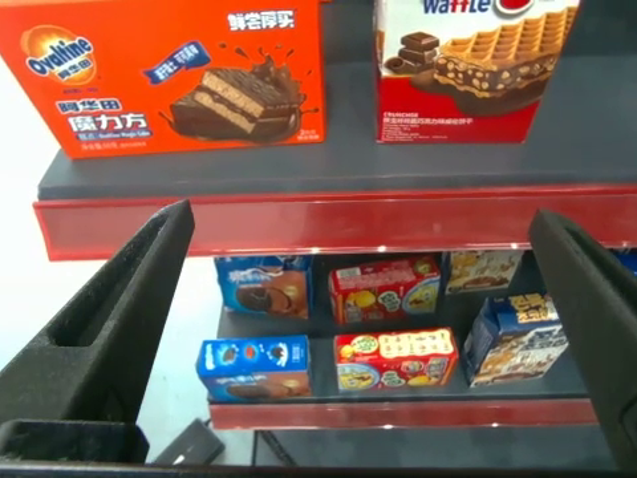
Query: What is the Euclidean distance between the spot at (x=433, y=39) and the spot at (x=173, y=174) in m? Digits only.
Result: 0.161
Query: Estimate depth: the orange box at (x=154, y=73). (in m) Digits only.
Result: 0.233
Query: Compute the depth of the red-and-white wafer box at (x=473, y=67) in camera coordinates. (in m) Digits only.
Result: 0.232
